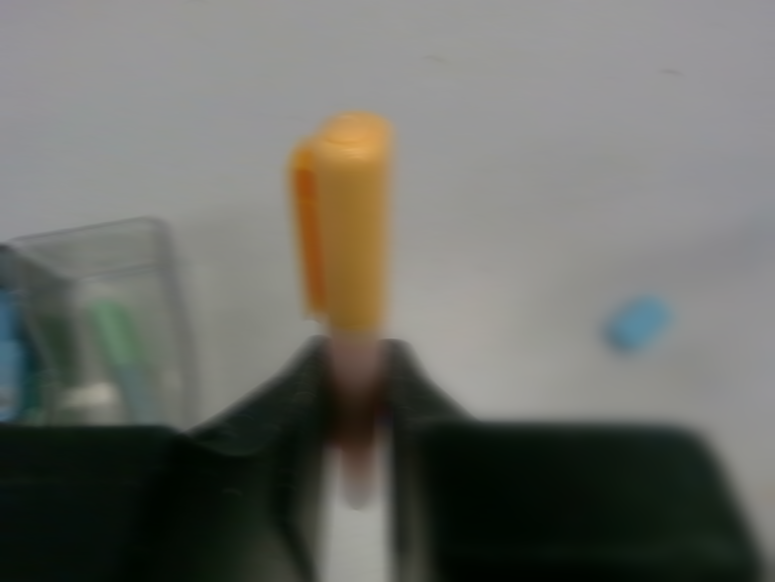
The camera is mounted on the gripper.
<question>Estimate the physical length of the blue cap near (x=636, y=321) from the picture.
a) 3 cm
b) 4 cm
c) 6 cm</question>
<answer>b</answer>
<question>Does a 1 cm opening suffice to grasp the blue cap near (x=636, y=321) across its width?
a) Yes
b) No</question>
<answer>b</answer>
